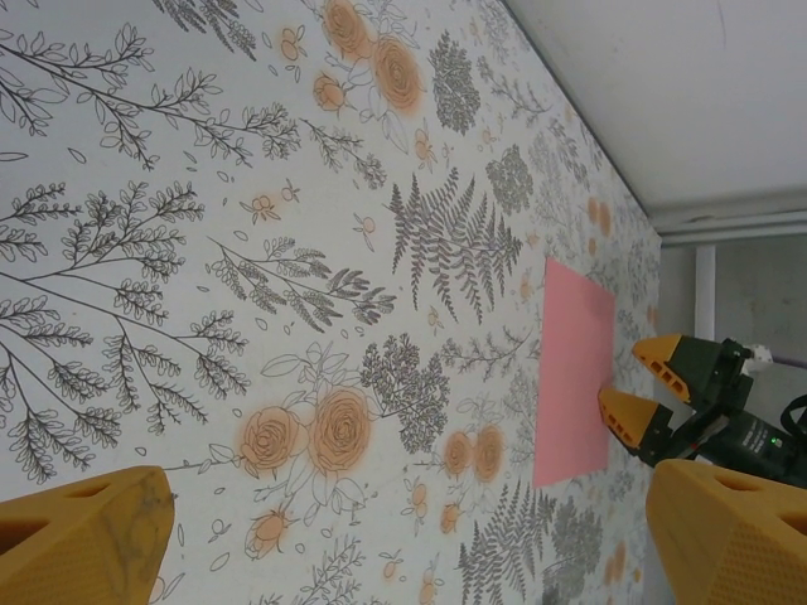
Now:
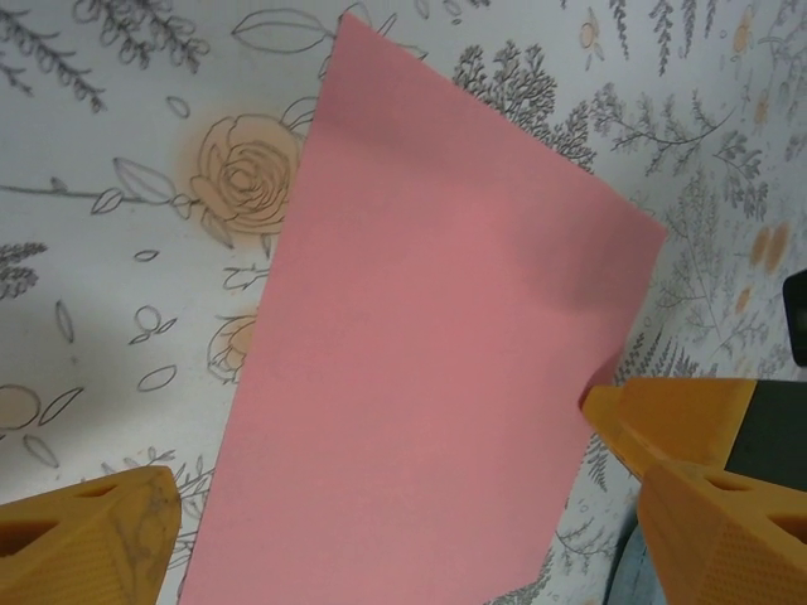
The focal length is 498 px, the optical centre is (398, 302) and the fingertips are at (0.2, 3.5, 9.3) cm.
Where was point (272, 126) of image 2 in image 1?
[277, 411]
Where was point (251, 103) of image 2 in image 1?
[267, 402]
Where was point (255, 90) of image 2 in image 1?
[270, 395]
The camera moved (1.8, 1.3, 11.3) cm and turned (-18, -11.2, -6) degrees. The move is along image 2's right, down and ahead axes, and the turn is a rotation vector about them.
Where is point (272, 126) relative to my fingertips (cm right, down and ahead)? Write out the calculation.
In image 1: (277, 411)
Lens distortion: small
Without the rotation = (277, 411) rotated by (18, 11.2, 6) degrees = (376, 244)
Disparity in y = 244 - 126 = 118 px
Pixels from centre = 244 - 302 = -58 px
Depth = (focal length × move down - pixels from centre × move ahead) / disparity = (498 × 1.3 - (-58) × 11.3) / 118 = (647.4 - (-655.4)) / 118 = 1302.8 / 118 = 11.0 cm
Right of the camera = (x - centre x) × depth / focal length = (272 - 398) × 11.0 / 498 = -2.8 cm
Down from the camera = (y - centre y) × depth / focal length = (126 - 302) × 11.0 / 498 = -3.9 cm
From the fingertips = (right, down, depth) - fingertips = (-2.8, -3.9, 11.0) - (0.2, 3.5, 9.3) = (-3.0, -7.4, 1.7) cm
Would the fingertips close on that exact spot? no
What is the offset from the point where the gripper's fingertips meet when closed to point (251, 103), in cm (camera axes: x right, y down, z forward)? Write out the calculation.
In image 1: (267, 402)
Lens distortion: small
Without the rotation = (267, 402) rotated by (18, 11.2, 6) degrees = (367, 234)
Disparity in y = 234 - 103 = 131 px
Pixels from centre = 234 - 302 = -68 px
Depth = (focal length × move down - pixels from centre × move ahead) / disparity = (498 × 1.3 - (-68) × 11.3) / 131 = (647.4 - (-768.4)) / 131 = 1415.8 / 131 = 10.8 cm
Right of the camera = (x - centre x) × depth / focal length = (251 - 398) × 10.8 / 498 = -3.2 cm
Down from the camera = (y - centre y) × depth / focal length = (103 - 302) × 10.8 / 498 = -4.3 cm
From the fingertips = (right, down, depth) - fingertips = (-3.2, -4.3, 10.8) - (0.2, 3.5, 9.3) = (-3.4, -7.8, 1.5) cm
Would the fingertips close on that exact spot? no
